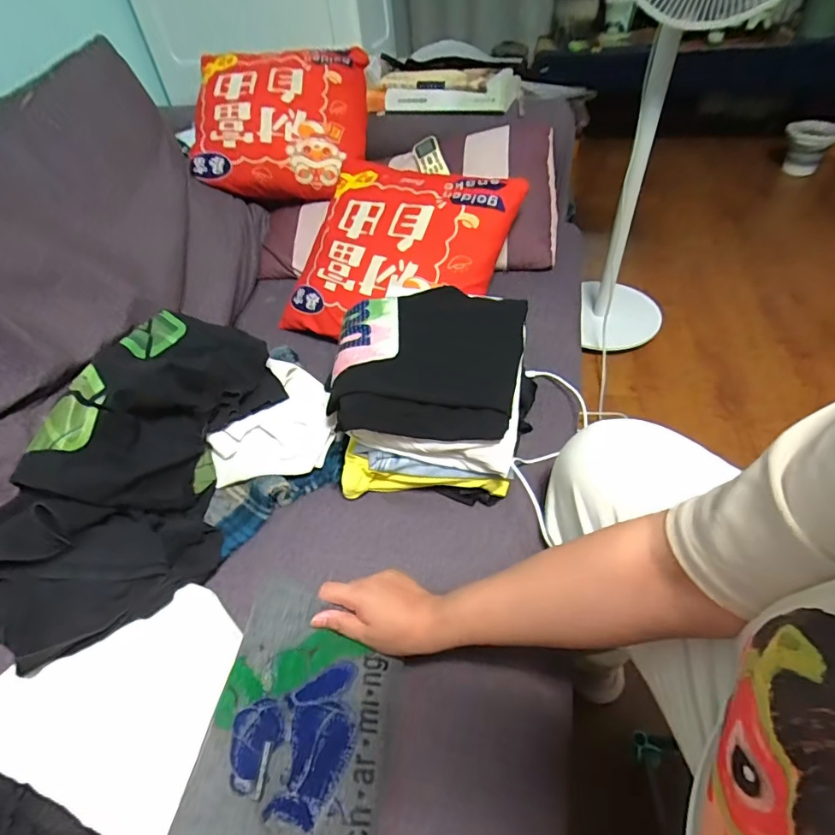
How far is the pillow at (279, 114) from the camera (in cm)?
97.8
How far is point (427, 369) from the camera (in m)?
0.624
